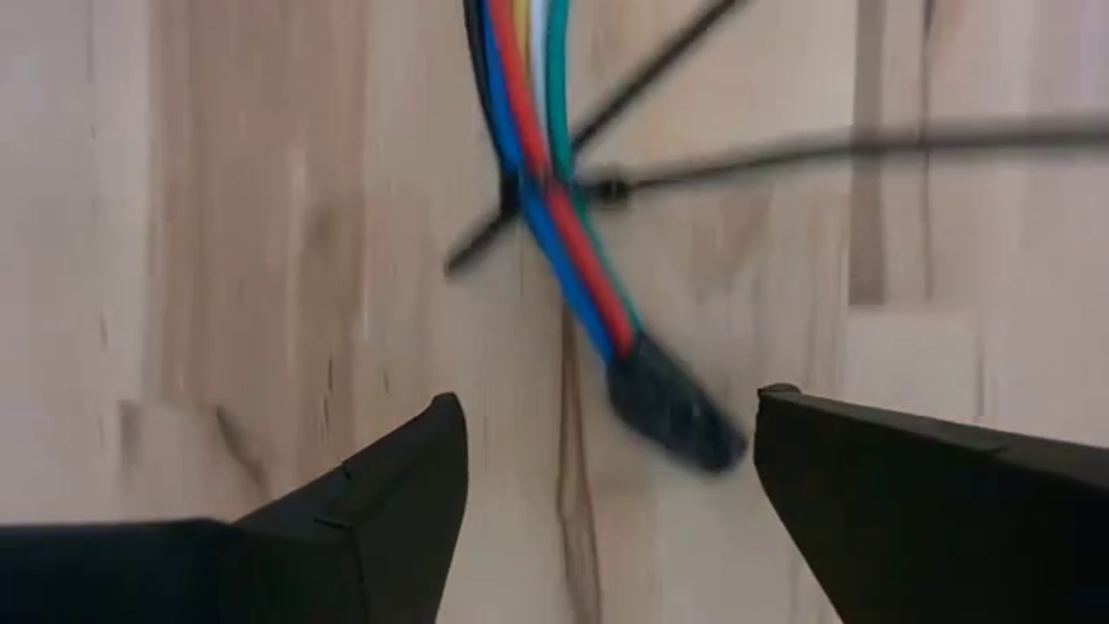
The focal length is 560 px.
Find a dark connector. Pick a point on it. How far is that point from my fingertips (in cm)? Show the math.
Where the fingertips would meet: pixel (610, 409), depth ~ 10.9 cm
Dark connector: pixel (667, 403), depth ~ 13.5 cm
Forward = object depth - fingertip depth = 13.5 - 10.9 = 2.6 cm
Right of the fingertips ~ 1.6 cm
Down from the fingertips ~ 0.3 cm
Straight-line distance = sqrt(forward**2 + right**2 + down**2) = sqrt(2.6**2 + 1.6**2 + 0.3**2) = 3.1 cm
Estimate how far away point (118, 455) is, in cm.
13.4
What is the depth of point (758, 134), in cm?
13.7
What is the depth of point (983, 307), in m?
0.138
